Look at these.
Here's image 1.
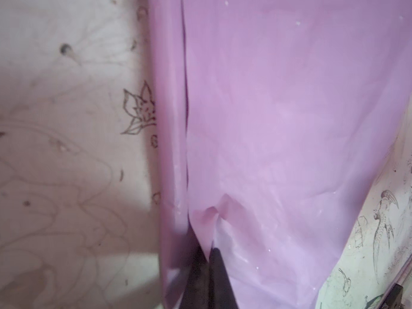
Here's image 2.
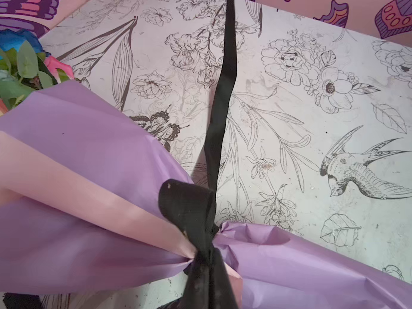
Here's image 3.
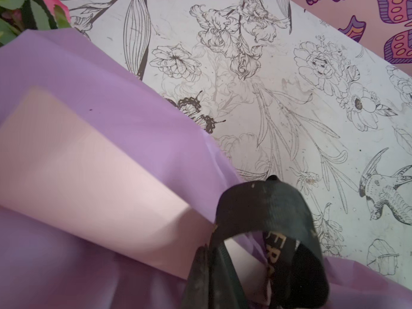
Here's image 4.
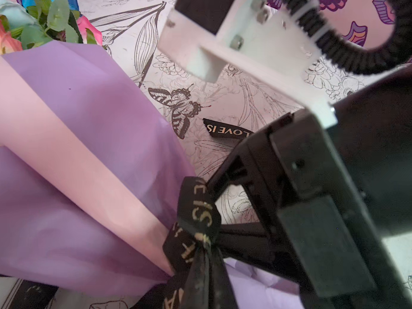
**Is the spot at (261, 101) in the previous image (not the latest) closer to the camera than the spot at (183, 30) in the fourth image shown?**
Nope.

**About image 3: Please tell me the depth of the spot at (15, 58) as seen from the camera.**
~11.5 cm.

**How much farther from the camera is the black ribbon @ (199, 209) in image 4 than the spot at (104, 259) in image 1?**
2.9 cm.

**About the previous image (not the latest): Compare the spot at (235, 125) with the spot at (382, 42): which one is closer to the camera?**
The spot at (235, 125).

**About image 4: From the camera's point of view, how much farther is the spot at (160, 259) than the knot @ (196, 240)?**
~3.0 cm.

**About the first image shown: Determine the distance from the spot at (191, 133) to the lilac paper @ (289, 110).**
~4.6 cm.

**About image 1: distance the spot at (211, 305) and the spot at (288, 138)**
~7.0 cm.

